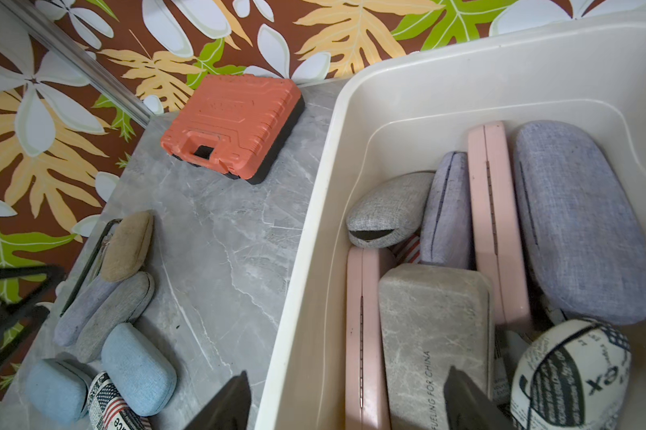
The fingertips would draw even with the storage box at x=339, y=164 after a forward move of 15.6 cm.
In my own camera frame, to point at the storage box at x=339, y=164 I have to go up.
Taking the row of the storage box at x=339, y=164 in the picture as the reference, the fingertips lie below it.
